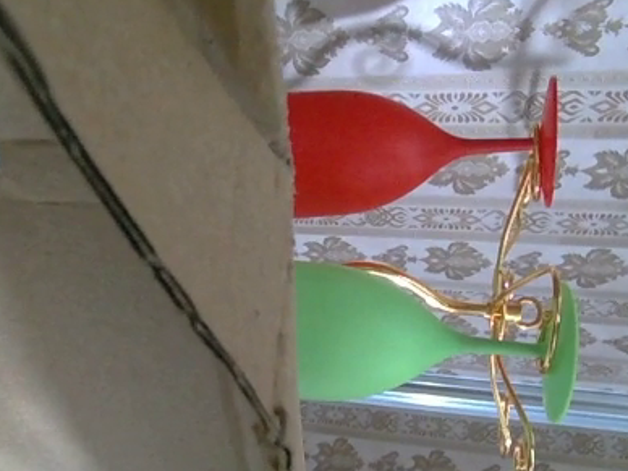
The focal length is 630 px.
measured depth of the spot at (543,416): 87.7 centimetres
the spot at (539,154)-the spot at (442,114) closer to camera: the spot at (539,154)
distance from camera to the spot at (552,316): 32.6 centimetres
the spot at (612,245) compared to the spot at (342,49), nearer: the spot at (342,49)
sensor-to-spot at (342,382) distance: 34.0 centimetres
